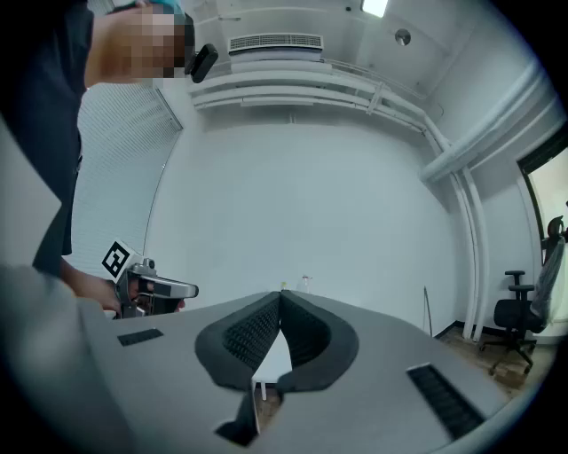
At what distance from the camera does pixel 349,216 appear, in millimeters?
1095 mm

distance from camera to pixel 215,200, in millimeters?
1113 mm

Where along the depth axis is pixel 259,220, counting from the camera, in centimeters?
107.7 cm

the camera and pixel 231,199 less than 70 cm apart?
nope

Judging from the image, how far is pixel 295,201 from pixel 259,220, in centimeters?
34.6 cm

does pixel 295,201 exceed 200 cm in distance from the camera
nope

